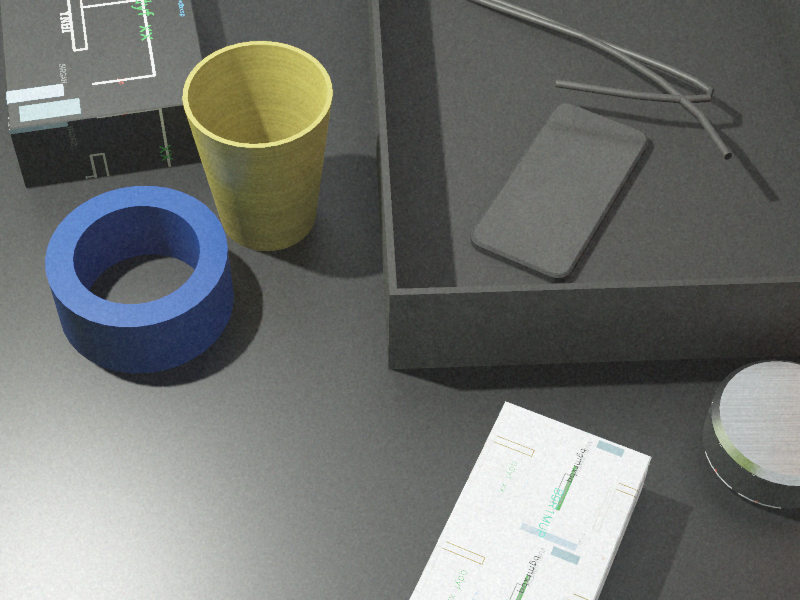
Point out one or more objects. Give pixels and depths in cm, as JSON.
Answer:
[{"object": "phone", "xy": [559, 192], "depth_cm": 94.9}]

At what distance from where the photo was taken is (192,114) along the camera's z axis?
847 millimetres

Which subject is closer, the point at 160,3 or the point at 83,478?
the point at 83,478

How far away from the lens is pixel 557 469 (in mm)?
793

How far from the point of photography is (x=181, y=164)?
972mm

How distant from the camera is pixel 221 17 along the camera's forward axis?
3.484 ft

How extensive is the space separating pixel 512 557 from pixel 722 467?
0.144 meters

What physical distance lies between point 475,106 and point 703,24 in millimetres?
192

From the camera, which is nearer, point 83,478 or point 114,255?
point 83,478

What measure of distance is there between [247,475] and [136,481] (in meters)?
0.064

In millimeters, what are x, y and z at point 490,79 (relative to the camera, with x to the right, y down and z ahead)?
(64, -157, 1023)

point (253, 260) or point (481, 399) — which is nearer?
point (481, 399)

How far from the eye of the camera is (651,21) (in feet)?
3.484

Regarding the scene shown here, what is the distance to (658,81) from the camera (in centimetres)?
98.6

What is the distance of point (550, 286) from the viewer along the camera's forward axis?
82.1cm

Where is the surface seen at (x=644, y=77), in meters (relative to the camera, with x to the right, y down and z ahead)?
(0.175, -0.159, 1.027)

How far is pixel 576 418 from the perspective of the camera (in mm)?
857

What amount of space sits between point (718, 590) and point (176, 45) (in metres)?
0.493
